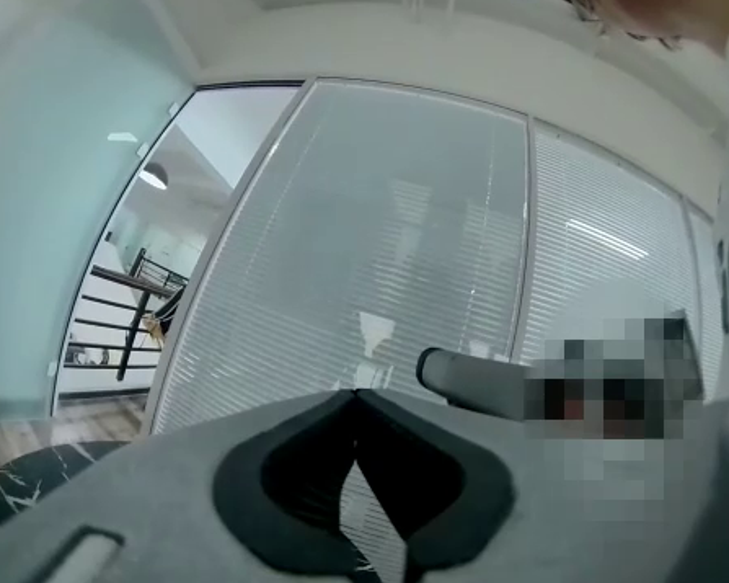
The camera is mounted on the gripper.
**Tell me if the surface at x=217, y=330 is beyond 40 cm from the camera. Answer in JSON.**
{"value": true}

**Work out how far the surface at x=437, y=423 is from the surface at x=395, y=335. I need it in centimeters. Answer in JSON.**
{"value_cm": 68.3}

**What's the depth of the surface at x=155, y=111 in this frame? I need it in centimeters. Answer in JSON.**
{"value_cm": 101.2}

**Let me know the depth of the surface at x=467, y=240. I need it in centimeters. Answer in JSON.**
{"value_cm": 80.6}

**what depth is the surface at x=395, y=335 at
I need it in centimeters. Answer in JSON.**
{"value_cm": 75.4}

